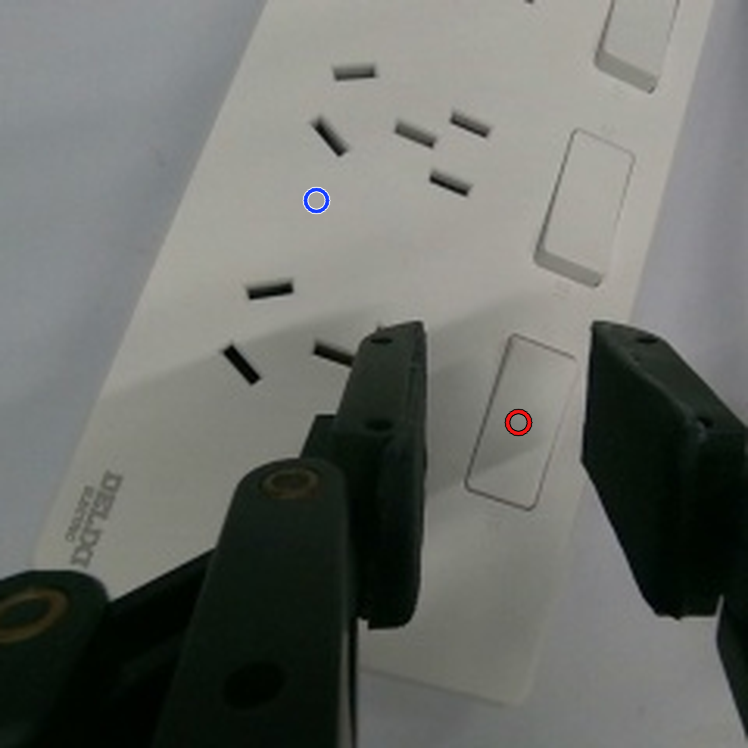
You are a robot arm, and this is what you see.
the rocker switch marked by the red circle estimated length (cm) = 2.8
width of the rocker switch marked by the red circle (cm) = 1.3
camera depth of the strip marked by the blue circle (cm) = 12.0
